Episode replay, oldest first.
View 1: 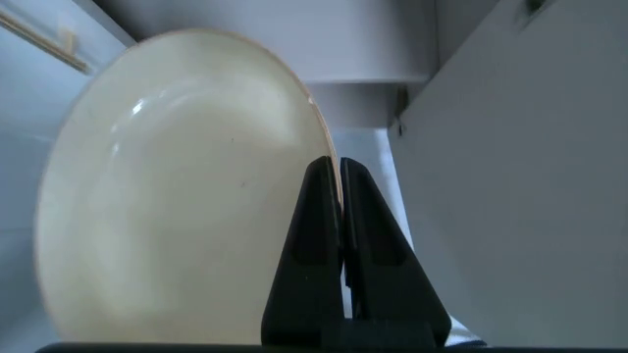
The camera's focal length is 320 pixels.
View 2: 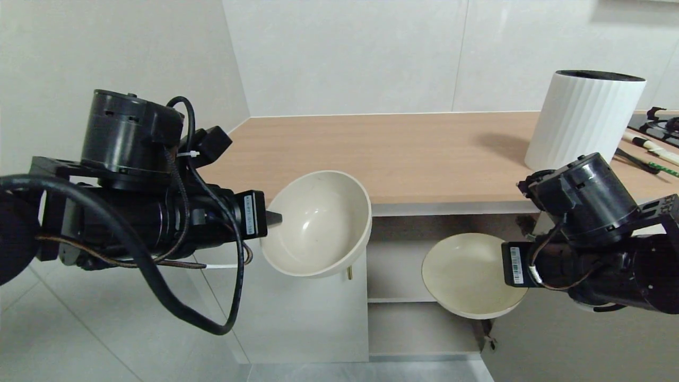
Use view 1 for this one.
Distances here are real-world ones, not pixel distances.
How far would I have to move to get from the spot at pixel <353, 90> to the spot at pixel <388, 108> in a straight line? 9.6 centimeters.
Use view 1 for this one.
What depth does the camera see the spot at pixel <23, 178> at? 73.2 centimeters.
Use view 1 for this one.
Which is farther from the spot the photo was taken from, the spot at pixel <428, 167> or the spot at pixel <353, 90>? The spot at pixel <353, 90>.
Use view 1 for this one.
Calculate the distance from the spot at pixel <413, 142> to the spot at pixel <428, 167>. 7.1 centimeters.
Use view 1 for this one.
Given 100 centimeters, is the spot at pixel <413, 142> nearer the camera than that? Yes.
